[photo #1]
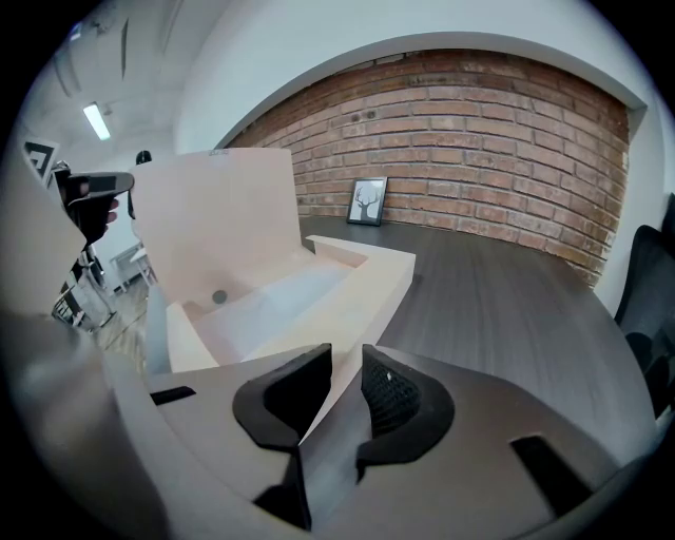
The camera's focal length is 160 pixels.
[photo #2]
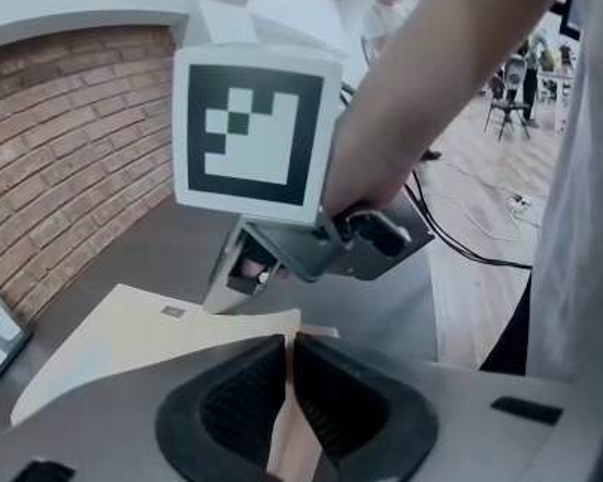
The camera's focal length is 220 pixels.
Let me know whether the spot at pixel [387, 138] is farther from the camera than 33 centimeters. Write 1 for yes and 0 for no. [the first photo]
1
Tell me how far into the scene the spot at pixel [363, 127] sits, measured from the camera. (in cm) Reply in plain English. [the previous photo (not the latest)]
Roughly 51.2 centimeters from the viewpoint.
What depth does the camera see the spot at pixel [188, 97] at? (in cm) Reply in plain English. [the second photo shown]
Roughly 6.6 centimeters from the viewpoint.
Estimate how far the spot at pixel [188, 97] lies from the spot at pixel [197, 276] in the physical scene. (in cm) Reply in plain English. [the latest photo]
They're about 31.6 centimeters apart.
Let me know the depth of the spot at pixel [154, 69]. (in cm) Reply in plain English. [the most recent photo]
That's 62.4 centimeters.
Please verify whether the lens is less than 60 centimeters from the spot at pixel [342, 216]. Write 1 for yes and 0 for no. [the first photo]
0
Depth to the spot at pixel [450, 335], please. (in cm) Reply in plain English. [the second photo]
The camera is 77.2 centimeters from the spot at pixel [450, 335].
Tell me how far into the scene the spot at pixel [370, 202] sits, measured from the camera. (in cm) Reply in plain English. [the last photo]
That's 12.6 centimeters.
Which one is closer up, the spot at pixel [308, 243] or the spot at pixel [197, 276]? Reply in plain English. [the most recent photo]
Closer: the spot at pixel [308, 243]
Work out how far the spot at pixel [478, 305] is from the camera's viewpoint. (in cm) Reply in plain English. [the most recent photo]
82.7 centimeters from the camera.
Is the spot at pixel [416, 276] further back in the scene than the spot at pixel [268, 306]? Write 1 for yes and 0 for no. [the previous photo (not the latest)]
1
